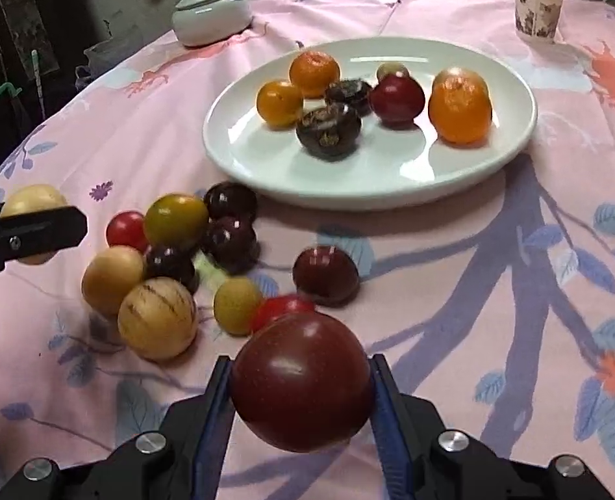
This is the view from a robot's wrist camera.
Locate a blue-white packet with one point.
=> not found
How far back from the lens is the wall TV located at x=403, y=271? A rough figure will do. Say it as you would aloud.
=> no wall TV in this image
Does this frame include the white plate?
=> yes
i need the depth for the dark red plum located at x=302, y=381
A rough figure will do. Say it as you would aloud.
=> ten centimetres
